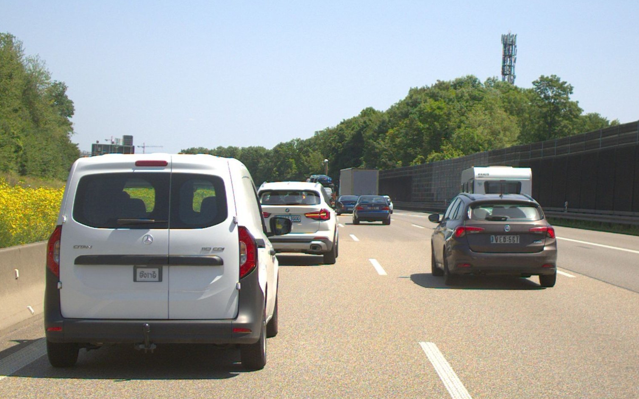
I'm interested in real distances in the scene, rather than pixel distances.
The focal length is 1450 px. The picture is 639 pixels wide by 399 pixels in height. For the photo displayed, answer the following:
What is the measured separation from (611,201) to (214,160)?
6404cm

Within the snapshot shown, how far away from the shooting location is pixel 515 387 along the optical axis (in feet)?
37.9

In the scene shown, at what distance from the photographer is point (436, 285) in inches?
938

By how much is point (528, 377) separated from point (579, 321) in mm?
5615

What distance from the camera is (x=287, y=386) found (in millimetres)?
11420

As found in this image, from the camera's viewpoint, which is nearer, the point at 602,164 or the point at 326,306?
the point at 326,306

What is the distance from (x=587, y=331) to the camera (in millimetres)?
16132

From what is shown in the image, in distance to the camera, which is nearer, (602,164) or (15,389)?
(15,389)

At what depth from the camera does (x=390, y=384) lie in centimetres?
1164

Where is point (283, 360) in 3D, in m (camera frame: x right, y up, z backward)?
(-0.32, -1.45, -13.14)

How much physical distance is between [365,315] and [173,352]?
25.0ft

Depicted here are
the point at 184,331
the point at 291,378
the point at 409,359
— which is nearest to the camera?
the point at 184,331

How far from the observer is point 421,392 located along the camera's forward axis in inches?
441

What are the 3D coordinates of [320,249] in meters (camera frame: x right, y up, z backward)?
(0.01, -0.96, -27.98)

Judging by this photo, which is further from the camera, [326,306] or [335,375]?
[326,306]

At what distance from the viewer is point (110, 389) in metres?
11.2

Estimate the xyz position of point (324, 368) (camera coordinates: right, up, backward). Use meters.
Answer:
(0.04, -1.47, -12.68)

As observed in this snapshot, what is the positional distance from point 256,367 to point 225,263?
2.91ft

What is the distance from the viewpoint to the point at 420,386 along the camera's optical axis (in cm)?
1152

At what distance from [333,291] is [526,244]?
3.00 metres

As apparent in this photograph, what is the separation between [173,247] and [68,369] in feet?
5.05

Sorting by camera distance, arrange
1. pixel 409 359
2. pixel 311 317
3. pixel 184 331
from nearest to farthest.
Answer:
1. pixel 184 331
2. pixel 409 359
3. pixel 311 317

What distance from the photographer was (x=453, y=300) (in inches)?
812
